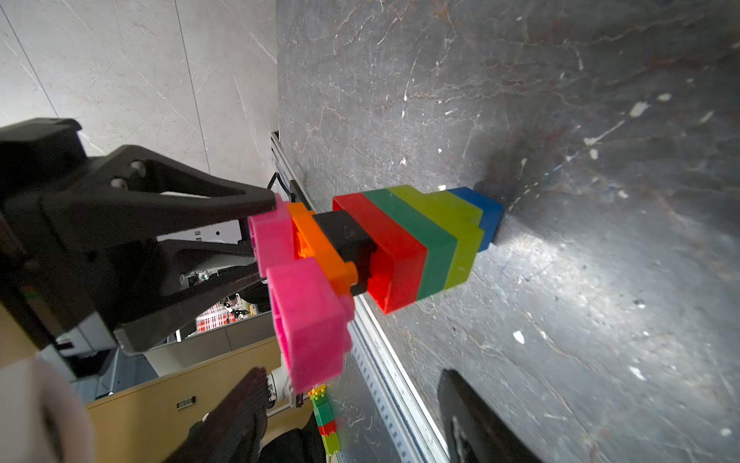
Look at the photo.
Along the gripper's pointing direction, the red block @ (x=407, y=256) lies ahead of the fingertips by 4.6 cm.
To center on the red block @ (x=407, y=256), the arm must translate right.
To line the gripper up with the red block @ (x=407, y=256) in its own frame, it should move 2.4 cm to the right and 2.2 cm up.
